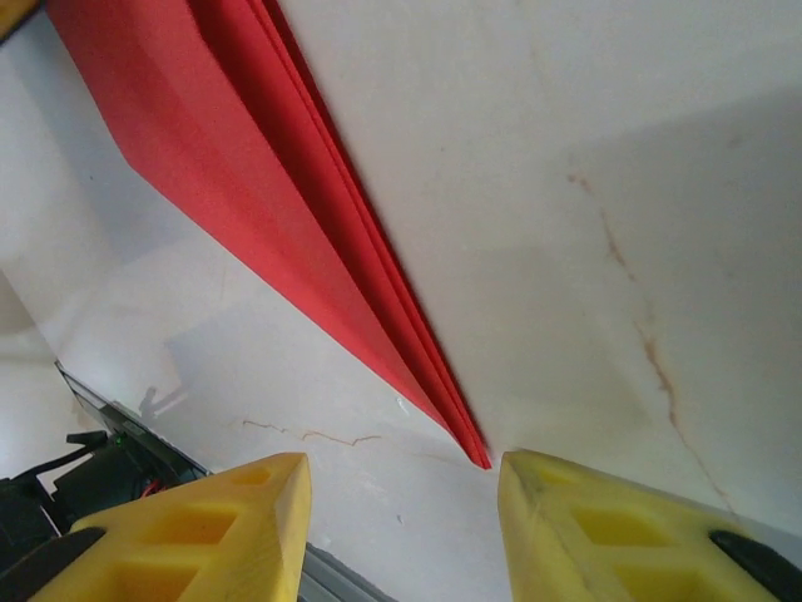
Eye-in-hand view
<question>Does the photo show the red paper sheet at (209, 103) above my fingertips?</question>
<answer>Yes.</answer>
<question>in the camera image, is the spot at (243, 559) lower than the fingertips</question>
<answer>Yes.</answer>
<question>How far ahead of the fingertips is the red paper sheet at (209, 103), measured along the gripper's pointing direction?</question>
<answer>42 mm.</answer>
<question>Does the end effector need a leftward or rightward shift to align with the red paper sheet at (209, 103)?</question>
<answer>Left.</answer>
